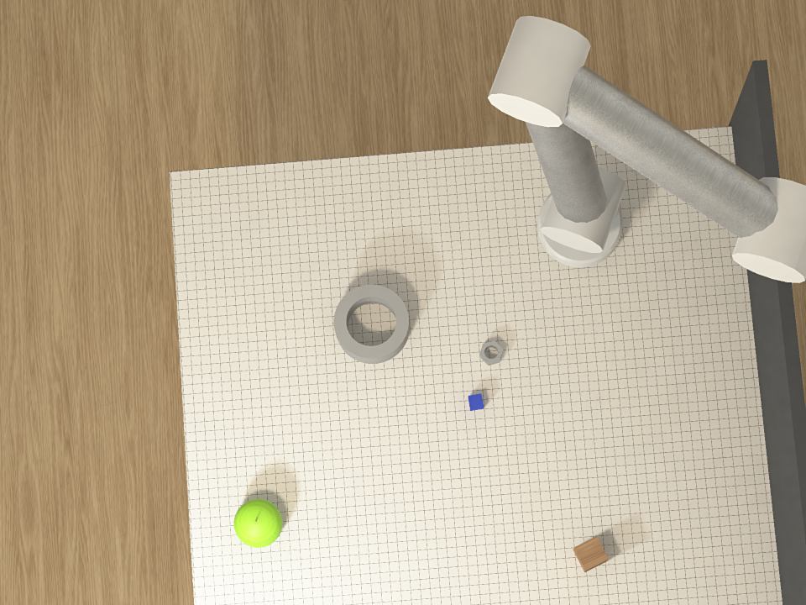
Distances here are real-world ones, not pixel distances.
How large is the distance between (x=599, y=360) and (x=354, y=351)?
374mm

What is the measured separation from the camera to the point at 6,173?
4.627m

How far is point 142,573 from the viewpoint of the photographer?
14.647 ft

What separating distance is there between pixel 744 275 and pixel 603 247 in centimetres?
25.9

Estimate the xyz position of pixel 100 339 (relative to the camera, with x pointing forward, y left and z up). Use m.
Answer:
(4.556, 0.575, -0.071)

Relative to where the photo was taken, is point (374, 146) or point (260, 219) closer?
point (260, 219)

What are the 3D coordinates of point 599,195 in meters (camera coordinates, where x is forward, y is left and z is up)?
(3.451, -0.283, 0.154)

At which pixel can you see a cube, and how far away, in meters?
[590,554], 3.553 meters

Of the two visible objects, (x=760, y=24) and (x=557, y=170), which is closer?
(x=557, y=170)

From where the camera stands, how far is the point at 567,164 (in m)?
3.242

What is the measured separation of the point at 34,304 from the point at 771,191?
6.273 ft

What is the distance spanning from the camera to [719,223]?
3.071m

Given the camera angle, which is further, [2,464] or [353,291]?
[2,464]

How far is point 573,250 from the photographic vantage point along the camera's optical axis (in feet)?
11.972

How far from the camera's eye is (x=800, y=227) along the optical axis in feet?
10.027

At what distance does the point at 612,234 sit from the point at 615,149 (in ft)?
2.123

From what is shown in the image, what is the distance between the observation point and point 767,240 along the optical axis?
305.1 cm

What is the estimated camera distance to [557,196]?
11.175ft
